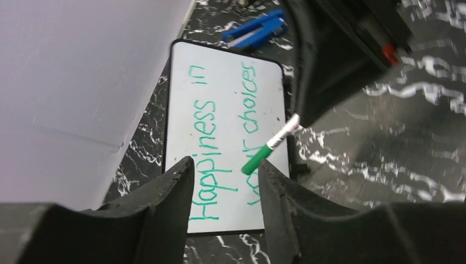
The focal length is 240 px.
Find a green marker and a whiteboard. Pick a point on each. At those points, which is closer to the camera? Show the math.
Green marker: at (292, 126), depth ≈ 22.8 cm
Whiteboard: at (227, 101), depth ≈ 38.4 cm
Compare the depths: 22.8 < 38.4
Closer to the camera: green marker
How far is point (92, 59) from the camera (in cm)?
59.7
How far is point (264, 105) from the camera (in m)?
0.41
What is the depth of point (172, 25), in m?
0.71
